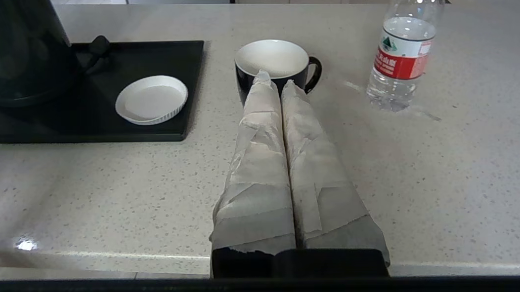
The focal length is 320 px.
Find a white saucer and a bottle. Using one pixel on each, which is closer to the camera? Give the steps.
White saucer: at (152, 98), depth ≈ 47.3 cm
Bottle: at (416, 6), depth ≈ 36.2 cm
Compare the depths: 36.2 < 47.3
Closer to the camera: bottle
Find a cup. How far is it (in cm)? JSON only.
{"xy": [273, 55], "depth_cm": 44.4}
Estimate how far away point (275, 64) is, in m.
0.45
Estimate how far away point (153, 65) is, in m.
0.54
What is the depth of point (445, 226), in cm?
32.5
